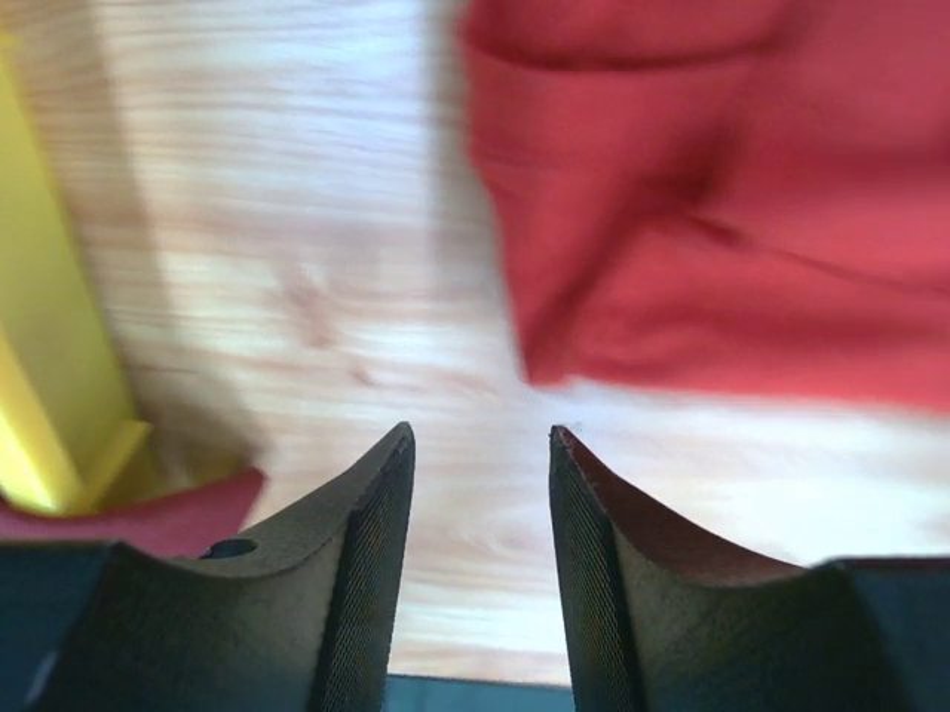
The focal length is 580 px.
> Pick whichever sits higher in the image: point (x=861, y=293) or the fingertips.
point (x=861, y=293)
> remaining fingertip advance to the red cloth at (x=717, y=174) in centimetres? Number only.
4.2
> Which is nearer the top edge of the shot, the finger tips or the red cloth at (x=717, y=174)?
the red cloth at (x=717, y=174)
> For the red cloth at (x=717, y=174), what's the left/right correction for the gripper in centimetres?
5.7 to the right
